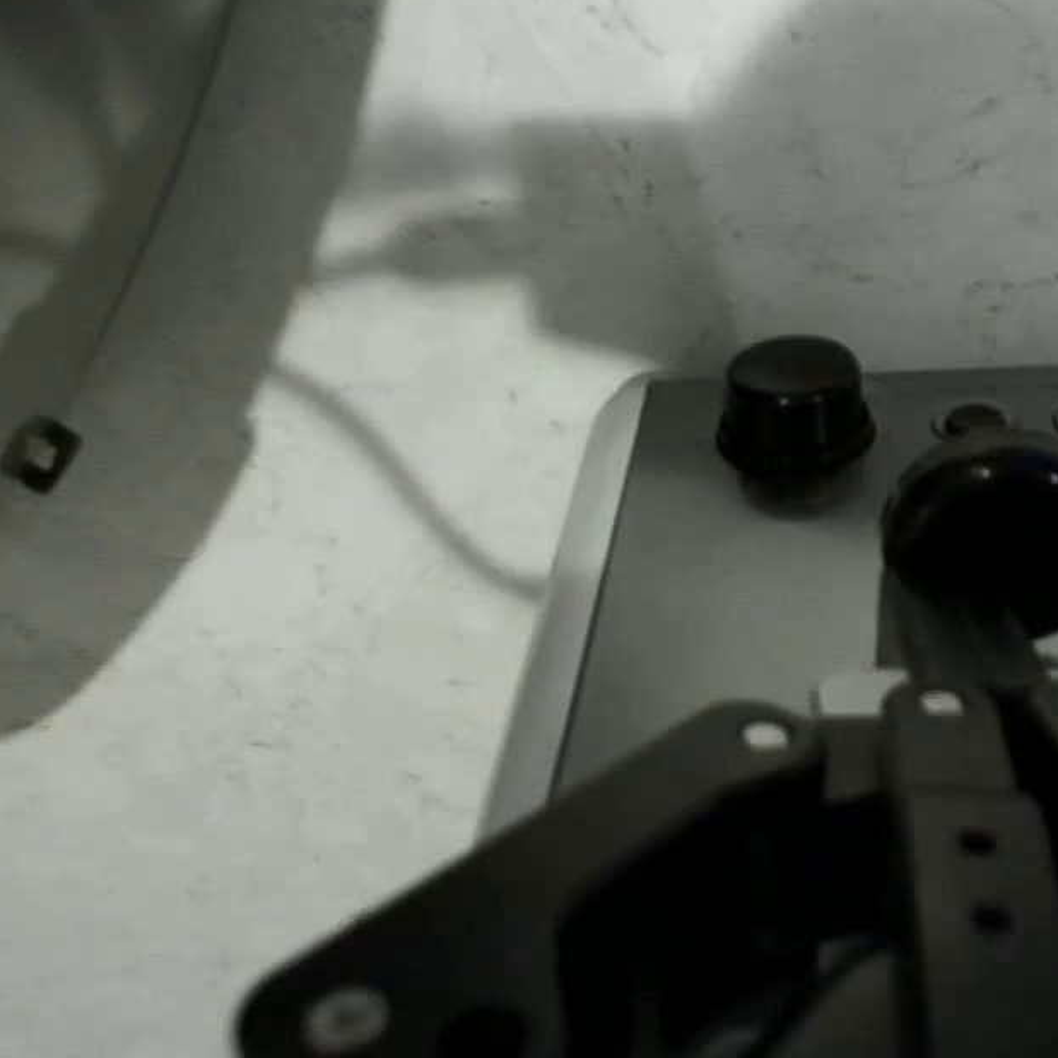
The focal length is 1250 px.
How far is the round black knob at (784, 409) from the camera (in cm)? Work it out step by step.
True span ≈ 2.6 cm
Edge pixels: (718, 426), (859, 391)
Span in the image = √((859 - 718)² + (426 - 391)²) = 145 px
Distance from the camera = focal length × true span / span in the image = 1250 × 2.6 / 145 = 22.4 cm
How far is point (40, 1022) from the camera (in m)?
0.477
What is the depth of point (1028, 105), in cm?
24.5
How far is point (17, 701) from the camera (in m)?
0.372
